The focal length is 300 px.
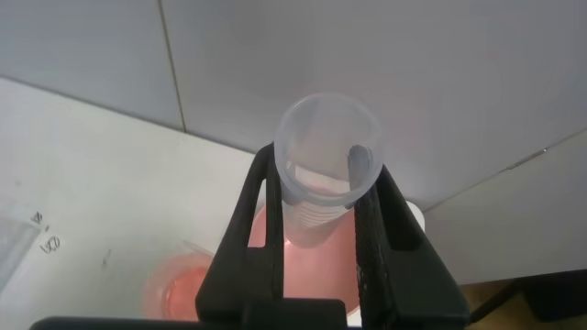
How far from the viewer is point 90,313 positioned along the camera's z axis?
12.55 inches

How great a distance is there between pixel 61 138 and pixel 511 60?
20.09 inches

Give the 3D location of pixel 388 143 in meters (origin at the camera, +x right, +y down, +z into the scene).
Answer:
(0.117, -0.030, 0.358)

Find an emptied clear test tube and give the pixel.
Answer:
(323, 174)

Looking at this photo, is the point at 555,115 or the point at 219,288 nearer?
the point at 219,288

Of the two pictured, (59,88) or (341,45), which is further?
(59,88)

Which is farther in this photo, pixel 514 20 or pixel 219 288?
pixel 514 20

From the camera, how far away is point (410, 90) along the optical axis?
28.2 cm

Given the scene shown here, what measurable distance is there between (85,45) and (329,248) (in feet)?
1.221

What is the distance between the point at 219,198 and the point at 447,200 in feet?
1.107

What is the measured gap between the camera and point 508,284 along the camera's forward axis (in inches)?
37.53

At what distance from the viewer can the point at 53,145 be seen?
15.32 inches

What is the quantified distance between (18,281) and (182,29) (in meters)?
0.320

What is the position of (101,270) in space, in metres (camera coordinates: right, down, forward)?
(-0.218, 0.118, 0.338)

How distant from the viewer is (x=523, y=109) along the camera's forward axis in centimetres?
27.3

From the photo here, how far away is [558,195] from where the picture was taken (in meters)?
0.378

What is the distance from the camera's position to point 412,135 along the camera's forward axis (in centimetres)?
33.7

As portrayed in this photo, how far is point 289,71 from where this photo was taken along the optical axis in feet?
0.962
